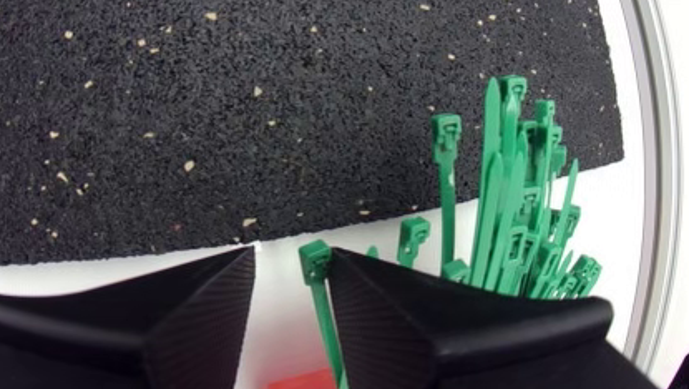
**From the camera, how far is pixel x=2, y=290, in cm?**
13.9 cm

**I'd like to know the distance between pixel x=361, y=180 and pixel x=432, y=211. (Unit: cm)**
4.8 cm

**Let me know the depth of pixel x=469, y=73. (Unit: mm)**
202 mm

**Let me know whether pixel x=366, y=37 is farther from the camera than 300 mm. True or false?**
false

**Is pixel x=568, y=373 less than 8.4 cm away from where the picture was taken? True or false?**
true

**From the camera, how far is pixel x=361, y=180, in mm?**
187 mm

